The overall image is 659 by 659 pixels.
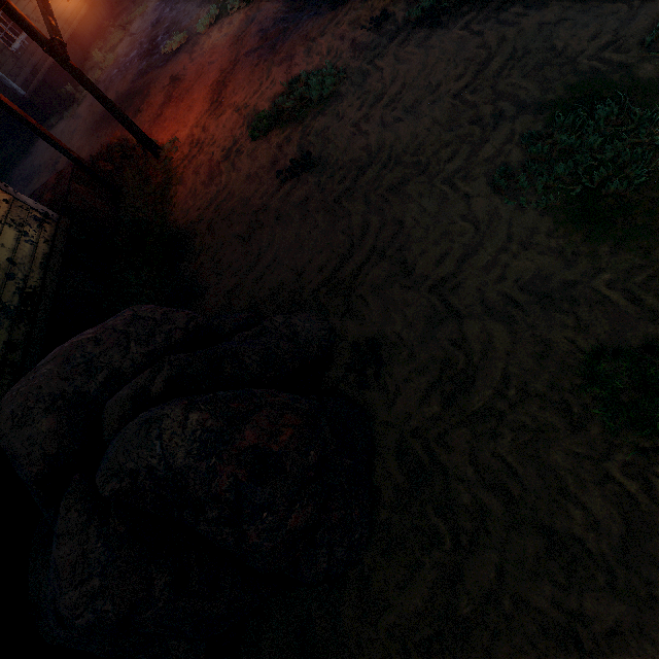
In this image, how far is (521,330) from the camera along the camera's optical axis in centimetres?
281

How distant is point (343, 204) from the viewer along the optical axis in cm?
430

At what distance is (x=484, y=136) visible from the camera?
3.79 metres

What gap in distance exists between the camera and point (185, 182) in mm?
6453

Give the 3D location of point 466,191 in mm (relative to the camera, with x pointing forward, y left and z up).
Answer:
(3572, -1490, 1501)

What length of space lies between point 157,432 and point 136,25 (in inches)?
742

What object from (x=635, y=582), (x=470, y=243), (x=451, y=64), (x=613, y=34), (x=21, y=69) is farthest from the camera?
(x=21, y=69)

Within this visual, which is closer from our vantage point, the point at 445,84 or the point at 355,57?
the point at 445,84

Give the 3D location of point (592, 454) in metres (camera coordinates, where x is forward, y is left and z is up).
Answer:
(2.30, -1.84, -0.87)

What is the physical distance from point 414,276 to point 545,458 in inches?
76.9

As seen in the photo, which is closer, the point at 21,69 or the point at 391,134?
the point at 391,134

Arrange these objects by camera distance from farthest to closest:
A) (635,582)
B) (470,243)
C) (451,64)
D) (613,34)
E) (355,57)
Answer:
(355,57), (451,64), (613,34), (470,243), (635,582)

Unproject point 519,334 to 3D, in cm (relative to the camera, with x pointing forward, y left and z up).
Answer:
(280, -162, -4)

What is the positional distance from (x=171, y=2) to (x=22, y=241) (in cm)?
1363

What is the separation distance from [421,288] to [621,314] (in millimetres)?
1573

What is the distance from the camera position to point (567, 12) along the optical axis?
3965 millimetres

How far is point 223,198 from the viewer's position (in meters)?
5.60

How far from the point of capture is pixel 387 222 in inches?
153

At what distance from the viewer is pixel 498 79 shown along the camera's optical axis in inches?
158

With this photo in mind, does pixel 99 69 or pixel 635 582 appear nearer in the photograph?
pixel 635 582

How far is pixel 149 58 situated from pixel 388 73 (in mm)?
10365

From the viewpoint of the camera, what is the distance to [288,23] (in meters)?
7.28

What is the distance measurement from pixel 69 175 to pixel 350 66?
5.69 m
